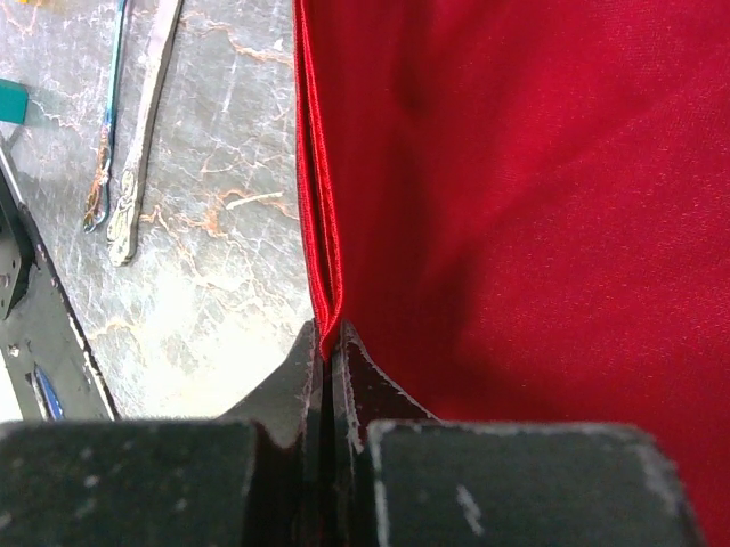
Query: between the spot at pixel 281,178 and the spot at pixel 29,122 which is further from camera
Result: Farther: the spot at pixel 29,122
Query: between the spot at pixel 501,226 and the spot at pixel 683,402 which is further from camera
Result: Farther: the spot at pixel 501,226
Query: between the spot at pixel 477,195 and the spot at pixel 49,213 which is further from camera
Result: Farther: the spot at pixel 49,213
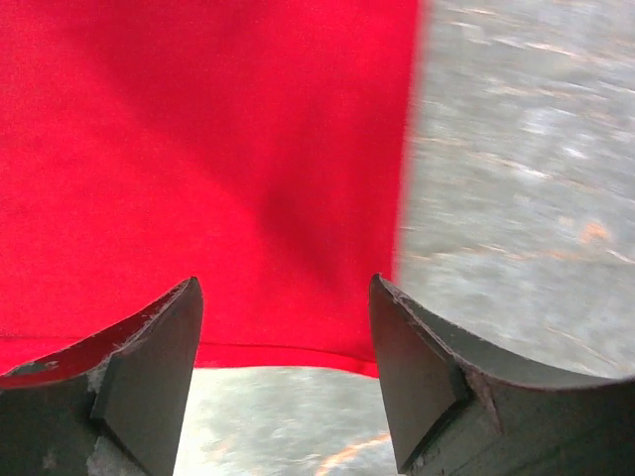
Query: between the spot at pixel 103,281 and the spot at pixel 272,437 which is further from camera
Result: Farther: the spot at pixel 272,437
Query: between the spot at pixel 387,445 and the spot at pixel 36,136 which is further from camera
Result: Farther: the spot at pixel 387,445
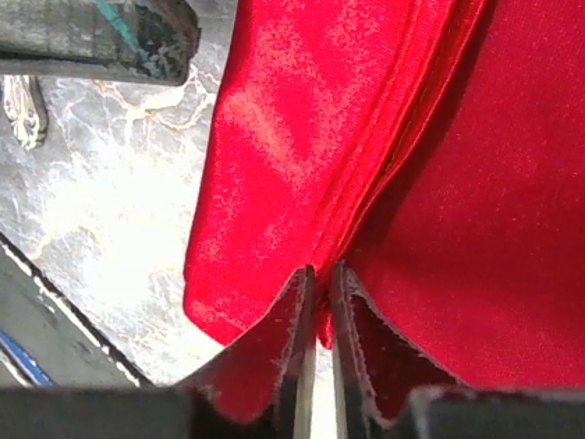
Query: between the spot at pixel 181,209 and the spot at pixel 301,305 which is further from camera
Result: Farther: the spot at pixel 181,209
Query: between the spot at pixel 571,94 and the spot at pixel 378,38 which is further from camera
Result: Farther: the spot at pixel 378,38
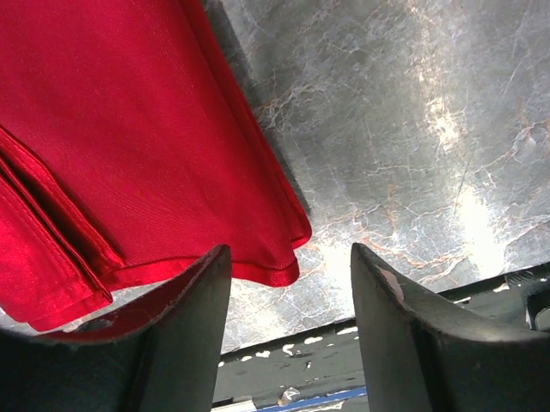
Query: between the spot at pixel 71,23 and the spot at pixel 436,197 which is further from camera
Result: Farther: the spot at pixel 436,197
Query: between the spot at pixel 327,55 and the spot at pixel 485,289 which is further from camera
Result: Farther: the spot at pixel 485,289
